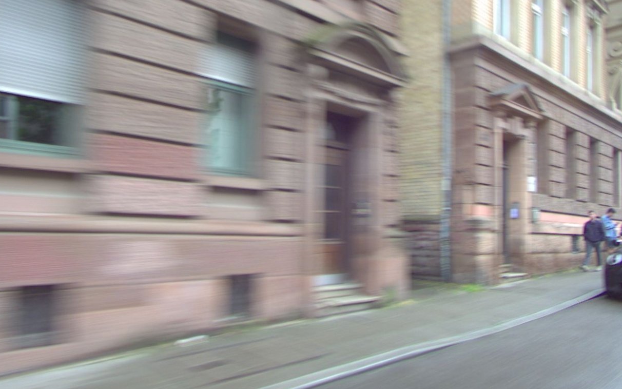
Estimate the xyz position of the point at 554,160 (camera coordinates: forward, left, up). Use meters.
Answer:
(14.34, -6.36, 0.84)

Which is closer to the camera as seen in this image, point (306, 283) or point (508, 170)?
point (306, 283)

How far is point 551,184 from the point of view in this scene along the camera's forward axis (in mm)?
14295

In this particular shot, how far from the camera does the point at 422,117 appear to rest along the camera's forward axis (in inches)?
478

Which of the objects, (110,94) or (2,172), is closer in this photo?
(2,172)

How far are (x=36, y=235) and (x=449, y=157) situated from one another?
905 cm

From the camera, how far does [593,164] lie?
57.4ft

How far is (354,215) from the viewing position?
8.54 m

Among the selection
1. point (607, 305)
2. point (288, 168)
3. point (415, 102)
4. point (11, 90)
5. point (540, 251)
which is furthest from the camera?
point (540, 251)

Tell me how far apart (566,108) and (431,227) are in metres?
6.23

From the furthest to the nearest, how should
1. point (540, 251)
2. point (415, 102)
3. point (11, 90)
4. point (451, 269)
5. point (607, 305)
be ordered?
1. point (540, 251)
2. point (415, 102)
3. point (451, 269)
4. point (607, 305)
5. point (11, 90)

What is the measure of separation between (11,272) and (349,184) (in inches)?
215

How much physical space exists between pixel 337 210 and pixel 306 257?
152 centimetres

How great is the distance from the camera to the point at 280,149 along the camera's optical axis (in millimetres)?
6886

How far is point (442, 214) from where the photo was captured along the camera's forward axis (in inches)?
458

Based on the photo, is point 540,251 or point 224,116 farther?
point 540,251

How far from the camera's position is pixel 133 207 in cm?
526

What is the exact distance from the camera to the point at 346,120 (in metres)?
8.58

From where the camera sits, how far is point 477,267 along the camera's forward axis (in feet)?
35.7

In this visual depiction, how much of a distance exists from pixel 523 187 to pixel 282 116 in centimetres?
797

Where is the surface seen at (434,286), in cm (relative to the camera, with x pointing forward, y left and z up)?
(1053, -245, -178)

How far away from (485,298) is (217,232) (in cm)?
552

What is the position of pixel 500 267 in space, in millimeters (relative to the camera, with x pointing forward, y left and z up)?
(11469, -4021, -1519)
